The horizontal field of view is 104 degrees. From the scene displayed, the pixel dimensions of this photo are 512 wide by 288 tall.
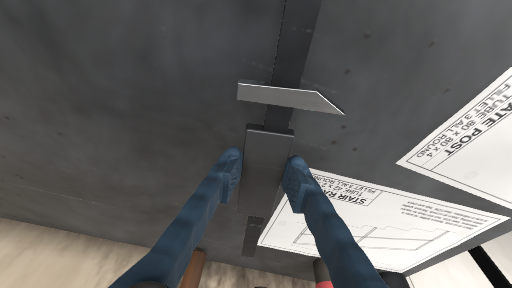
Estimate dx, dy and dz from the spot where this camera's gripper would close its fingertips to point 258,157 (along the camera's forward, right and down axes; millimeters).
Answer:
(-12, -4, -10)

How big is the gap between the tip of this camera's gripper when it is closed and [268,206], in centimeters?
4.9

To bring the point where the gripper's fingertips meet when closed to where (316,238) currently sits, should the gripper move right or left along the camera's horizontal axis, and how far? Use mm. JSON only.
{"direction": "right", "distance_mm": 29}

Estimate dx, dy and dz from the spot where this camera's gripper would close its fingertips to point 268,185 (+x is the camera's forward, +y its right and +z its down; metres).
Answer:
(0.008, 0.005, 0.016)

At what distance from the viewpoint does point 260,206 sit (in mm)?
203

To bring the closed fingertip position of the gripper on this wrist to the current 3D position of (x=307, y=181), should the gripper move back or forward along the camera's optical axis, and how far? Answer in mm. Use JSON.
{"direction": "back", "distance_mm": 35}

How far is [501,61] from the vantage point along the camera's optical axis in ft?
0.51

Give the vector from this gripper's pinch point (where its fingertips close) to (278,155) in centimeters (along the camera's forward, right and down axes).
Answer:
(-1.5, 1.2, -1.2)

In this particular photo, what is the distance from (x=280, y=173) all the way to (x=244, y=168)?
0.03 m

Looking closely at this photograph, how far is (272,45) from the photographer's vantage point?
0.526ft

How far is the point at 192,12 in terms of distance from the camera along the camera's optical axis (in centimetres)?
15.0

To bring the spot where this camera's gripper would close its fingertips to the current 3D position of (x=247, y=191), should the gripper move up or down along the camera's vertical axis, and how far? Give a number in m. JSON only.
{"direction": "down", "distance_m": 0.023}

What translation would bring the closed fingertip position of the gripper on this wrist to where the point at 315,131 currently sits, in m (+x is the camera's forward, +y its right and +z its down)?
(0.032, 0.055, -0.034)

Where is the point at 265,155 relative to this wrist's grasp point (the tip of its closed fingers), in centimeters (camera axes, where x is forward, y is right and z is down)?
(-1.4, 0.2, -1.2)

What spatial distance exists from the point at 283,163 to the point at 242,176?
0.04 meters

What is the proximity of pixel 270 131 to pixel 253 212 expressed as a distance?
10.2 centimetres

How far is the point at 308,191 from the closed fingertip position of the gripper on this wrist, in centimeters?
5.0

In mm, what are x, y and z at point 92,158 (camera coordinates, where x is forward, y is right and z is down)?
(256, -206, 18)

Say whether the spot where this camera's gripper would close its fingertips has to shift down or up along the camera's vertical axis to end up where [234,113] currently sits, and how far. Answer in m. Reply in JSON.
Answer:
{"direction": "up", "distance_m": 0.051}

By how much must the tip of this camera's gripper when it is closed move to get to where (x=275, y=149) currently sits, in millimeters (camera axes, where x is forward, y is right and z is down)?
(-19, 9, -17)
